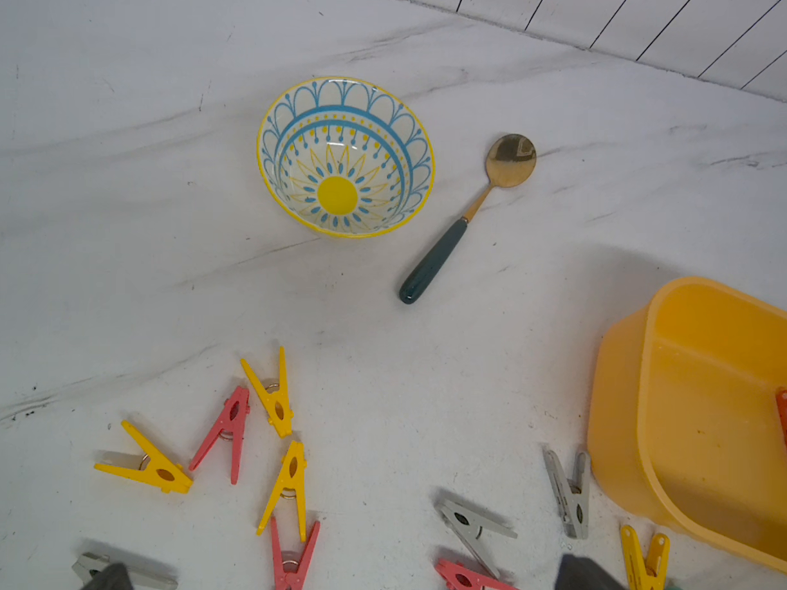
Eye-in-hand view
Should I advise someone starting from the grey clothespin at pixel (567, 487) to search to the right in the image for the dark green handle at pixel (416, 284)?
no
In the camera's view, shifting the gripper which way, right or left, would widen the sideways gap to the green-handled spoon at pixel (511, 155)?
left
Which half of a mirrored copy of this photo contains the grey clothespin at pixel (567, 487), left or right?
left
